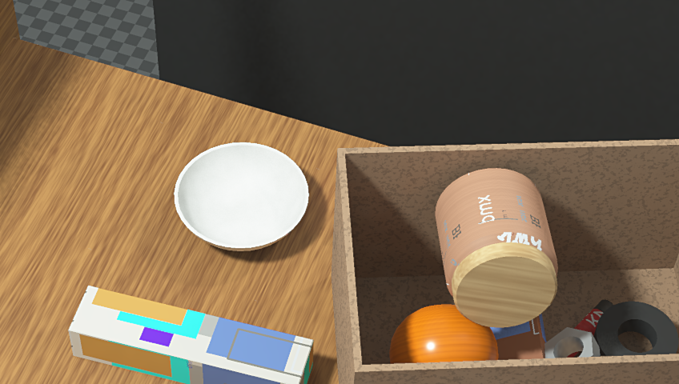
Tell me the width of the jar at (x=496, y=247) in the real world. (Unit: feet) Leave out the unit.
0.3
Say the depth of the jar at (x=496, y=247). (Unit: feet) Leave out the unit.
3.7
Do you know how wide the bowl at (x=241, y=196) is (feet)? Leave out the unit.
0.4
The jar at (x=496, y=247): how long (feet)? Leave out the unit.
0.4
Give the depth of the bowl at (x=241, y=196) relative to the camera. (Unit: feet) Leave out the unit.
4.5
